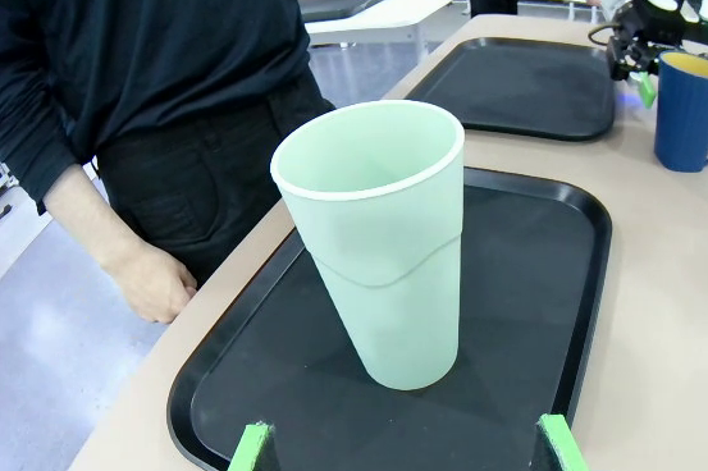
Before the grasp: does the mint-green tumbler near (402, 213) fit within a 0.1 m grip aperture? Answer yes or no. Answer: Yes
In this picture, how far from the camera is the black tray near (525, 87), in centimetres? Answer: 57.2 cm
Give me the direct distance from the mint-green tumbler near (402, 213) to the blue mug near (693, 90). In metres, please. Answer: 0.369 m
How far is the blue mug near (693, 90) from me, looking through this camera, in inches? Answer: 13.9 in
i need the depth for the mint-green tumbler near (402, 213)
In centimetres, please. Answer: 18.0 cm
